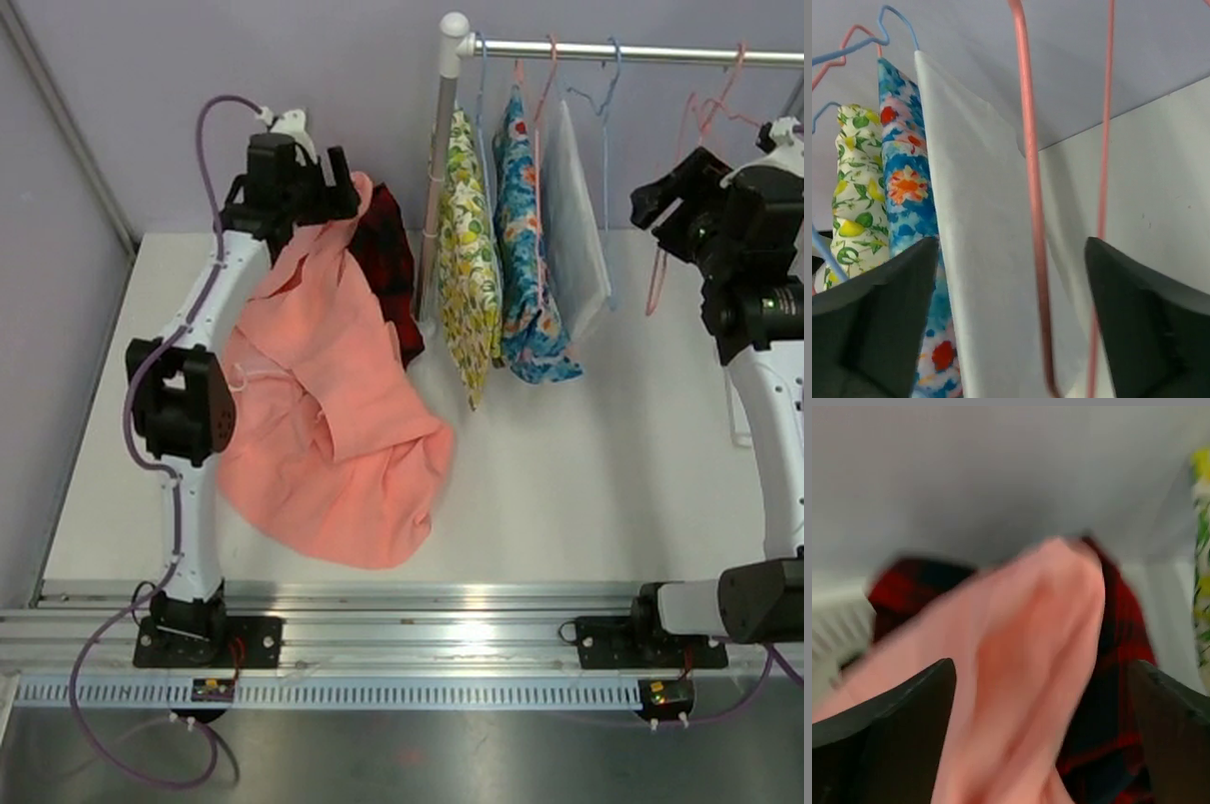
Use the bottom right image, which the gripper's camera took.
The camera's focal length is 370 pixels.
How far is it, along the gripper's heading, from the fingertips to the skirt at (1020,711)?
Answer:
0.009 metres
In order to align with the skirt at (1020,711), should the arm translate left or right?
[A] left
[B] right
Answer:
[A] left
